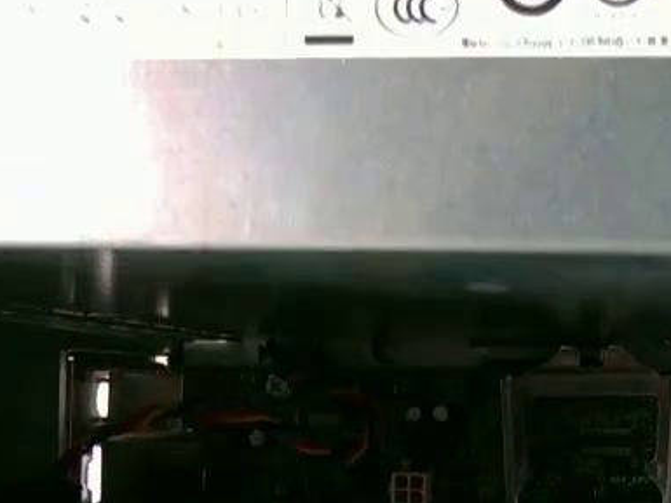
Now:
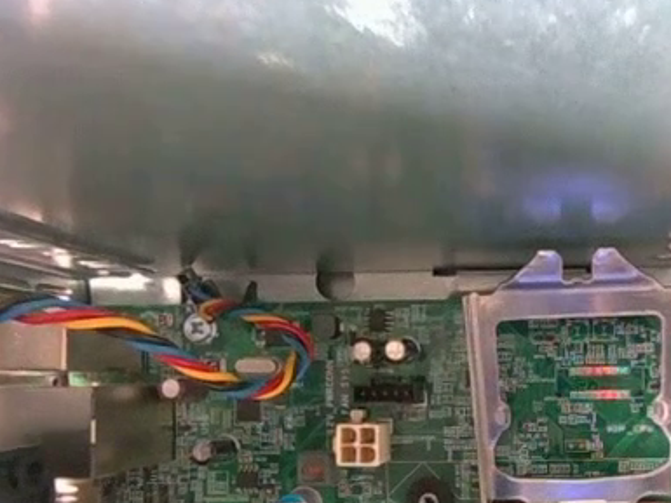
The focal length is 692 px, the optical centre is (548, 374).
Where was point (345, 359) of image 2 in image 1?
[399, 418]
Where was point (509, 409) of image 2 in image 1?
[532, 463]
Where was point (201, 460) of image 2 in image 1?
[278, 496]
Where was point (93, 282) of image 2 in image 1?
[186, 345]
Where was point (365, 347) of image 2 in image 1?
[416, 410]
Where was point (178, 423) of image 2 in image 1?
[258, 465]
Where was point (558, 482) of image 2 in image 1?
out of view
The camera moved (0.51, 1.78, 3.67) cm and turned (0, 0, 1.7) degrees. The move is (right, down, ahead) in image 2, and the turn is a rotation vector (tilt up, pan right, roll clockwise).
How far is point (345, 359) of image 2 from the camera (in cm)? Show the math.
Match in image 1: (399, 418)
Lens distortion: small
With the camera's turn undone = (399, 418) rotated by (0, 0, -1.7) degrees = (400, 422)
Parallax in y = 422 − 359 = 63 px
Pixels from centre = 422 − 374 = 48 px
Depth = (focal length × move down − pixels from centre × move ahead) / parallax = (692 × 1.78 − 48 × 3.67) / 63 = (1231.76 − 176.16) / 63 = 1055.6 / 63 = 16.8 cm
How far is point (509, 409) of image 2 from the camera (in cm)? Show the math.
Match in image 1: (532, 463)
Lens distortion: small
With the camera's turn undone = (532, 463) rotated by (0, 0, -1.7) degrees = (535, 463)
Parallax in y = 463 − 409 = 54 px
Pixels from centre = 463 − 374 = 89 px
Depth = (focal length × move down − pixels from centre × move ahead) / parallax = (692 × 1.78 − 89 × 3.67) / 54 = (1231.76 − 326.63) / 54 = 905.13 / 54 = 16.8 cm
